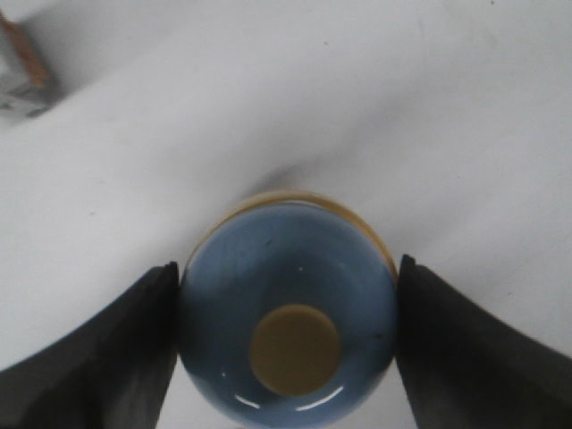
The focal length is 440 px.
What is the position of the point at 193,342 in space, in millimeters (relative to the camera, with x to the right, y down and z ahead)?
(-21, 33, 98)

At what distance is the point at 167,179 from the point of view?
18.8 cm

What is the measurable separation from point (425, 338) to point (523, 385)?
30 mm

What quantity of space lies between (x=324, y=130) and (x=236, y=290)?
0.371 feet

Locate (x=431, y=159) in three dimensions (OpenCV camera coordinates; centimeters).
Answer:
(6.4, -1.6, 19.6)

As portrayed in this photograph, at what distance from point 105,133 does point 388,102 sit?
0.124 m

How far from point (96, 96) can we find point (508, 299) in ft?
0.659

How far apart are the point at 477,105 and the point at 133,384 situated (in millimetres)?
179

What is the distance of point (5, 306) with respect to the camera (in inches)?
7.17

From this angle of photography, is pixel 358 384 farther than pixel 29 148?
No

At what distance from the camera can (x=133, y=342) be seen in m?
0.087

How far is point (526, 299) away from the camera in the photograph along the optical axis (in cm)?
19.8

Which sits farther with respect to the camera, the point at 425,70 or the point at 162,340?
the point at 425,70

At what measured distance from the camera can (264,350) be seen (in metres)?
0.091

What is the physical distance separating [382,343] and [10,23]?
0.565ft

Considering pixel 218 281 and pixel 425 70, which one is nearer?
pixel 218 281

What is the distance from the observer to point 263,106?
191 mm

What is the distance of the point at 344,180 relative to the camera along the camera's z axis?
193mm

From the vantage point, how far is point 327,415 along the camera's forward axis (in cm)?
9.7

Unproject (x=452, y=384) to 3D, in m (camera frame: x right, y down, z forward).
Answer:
(0.032, 0.037, 0.086)

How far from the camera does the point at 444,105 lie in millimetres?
198
